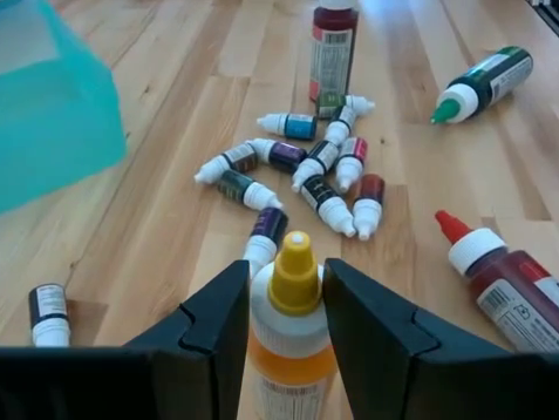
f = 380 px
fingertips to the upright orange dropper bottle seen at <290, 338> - 17 millimeters
